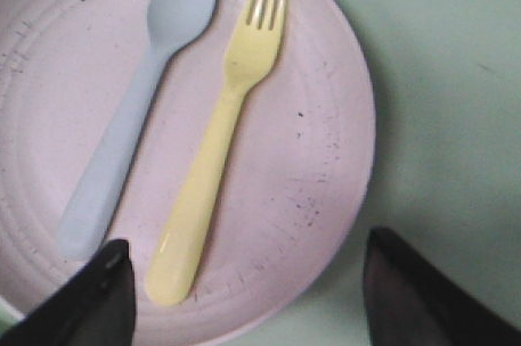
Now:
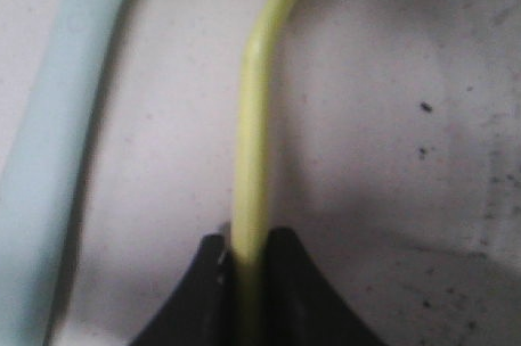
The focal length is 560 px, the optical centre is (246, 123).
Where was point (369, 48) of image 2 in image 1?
[276, 87]
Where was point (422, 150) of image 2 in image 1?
[298, 134]
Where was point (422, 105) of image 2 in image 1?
[299, 113]
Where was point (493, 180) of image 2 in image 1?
[327, 146]
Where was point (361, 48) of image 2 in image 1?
[272, 87]
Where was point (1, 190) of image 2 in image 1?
[102, 141]
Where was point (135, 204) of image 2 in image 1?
[163, 152]
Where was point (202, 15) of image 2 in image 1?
[202, 69]
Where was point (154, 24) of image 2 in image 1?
[180, 71]
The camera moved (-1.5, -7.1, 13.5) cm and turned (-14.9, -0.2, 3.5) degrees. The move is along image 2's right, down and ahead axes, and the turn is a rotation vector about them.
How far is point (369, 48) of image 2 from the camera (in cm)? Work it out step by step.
Same point in image 1: (276, 87)
Lens distortion: small
Corrected for the turn = (276, 87) rotated by (14.9, 0.2, -3.5) degrees = (273, -67)
Disparity in y = -67 - 48 = -115 px
Pixels from centre = -67 - 123 = -190 px
Depth = (focal length · move down - pixels from centre · move ahead) / disparity = (560 · (-7.1) - (-190) · 13.5) / (-115) = (-3976 - (-2565)) / (-115) = -1411 / (-115) = 12.3 cm
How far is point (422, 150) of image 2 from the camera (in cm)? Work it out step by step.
Same point in image 1: (298, 134)
Lens distortion: small
Corrected for the turn = (298, 134) rotated by (14.9, 0.2, -3.5) degrees = (298, -18)
Disparity in y = -18 - 150 = -168 px
Pixels from centre = -18 - 123 = -141 px
Depth = (focal length · move down - pixels from centre · move ahead) / disparity = (560 · (-7.1) - (-141) · 13.5) / (-168) = (-3976 - (-1903.5)) / (-168) = -2072.5 / (-168) = 12.3 cm
